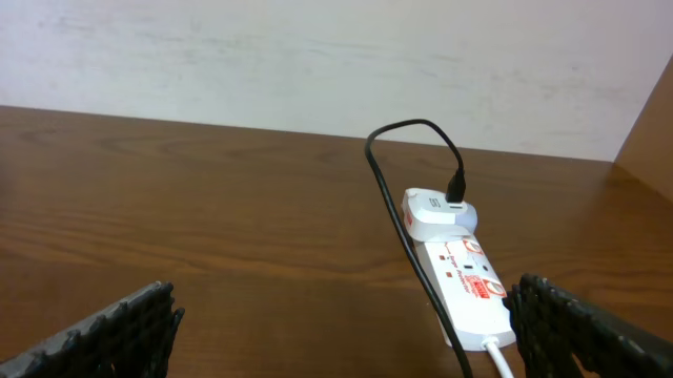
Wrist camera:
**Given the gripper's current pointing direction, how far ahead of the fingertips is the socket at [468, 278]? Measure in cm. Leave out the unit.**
17.8

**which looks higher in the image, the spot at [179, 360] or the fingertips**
the fingertips

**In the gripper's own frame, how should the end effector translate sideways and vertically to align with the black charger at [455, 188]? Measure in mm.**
right by 126, down by 77

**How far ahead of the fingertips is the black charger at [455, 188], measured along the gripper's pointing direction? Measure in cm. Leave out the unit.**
25.1

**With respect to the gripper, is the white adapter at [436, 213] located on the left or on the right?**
right

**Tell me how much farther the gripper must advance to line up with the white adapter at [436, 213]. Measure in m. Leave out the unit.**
0.231

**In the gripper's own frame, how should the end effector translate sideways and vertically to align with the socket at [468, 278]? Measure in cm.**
right by 12.2, down by 13.5

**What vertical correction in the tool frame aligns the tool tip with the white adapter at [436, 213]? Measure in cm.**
down by 9.6

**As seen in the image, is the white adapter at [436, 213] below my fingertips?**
no

